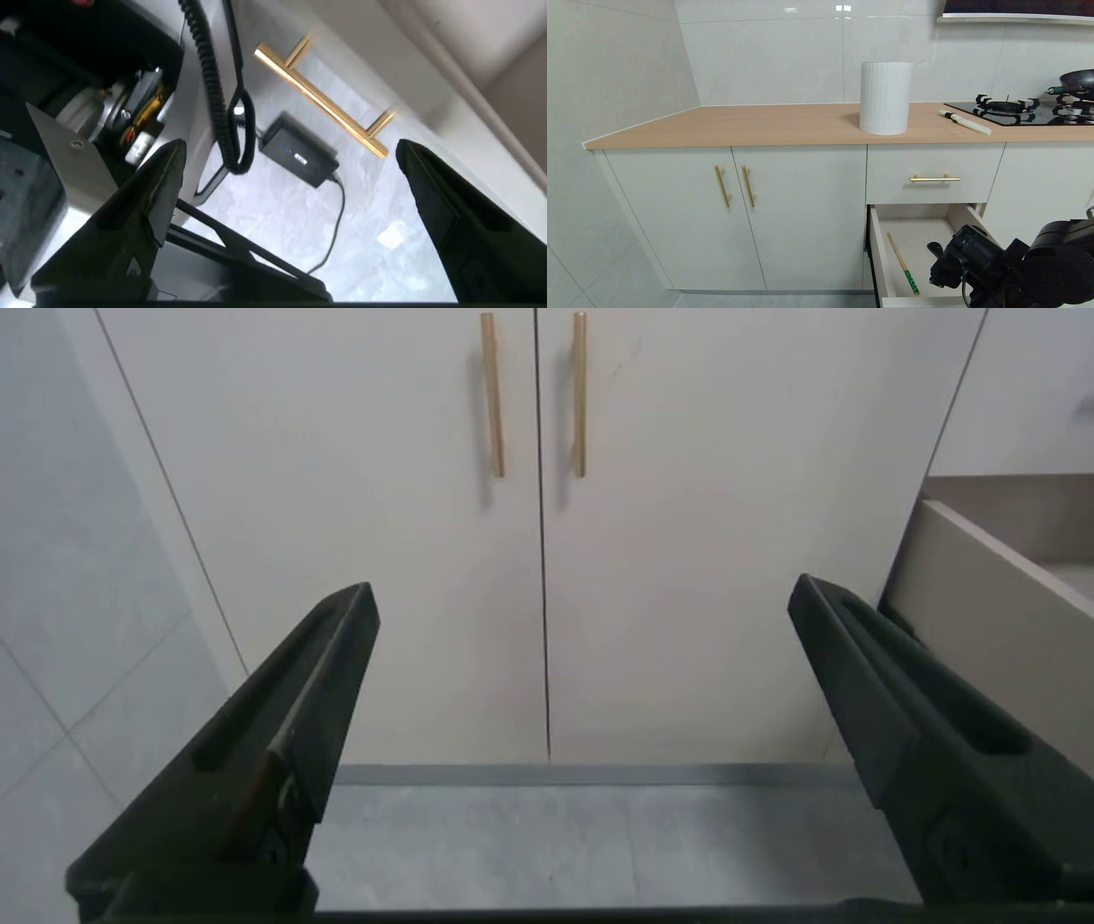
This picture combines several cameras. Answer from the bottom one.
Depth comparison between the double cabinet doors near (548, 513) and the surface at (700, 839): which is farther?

the surface at (700, 839)

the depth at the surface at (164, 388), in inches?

21.4 inches

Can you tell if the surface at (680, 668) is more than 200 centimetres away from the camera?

no

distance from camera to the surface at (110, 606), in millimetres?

572 millimetres

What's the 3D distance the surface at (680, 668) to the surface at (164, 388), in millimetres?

659 millimetres

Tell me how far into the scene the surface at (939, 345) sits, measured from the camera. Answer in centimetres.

50.7 centimetres

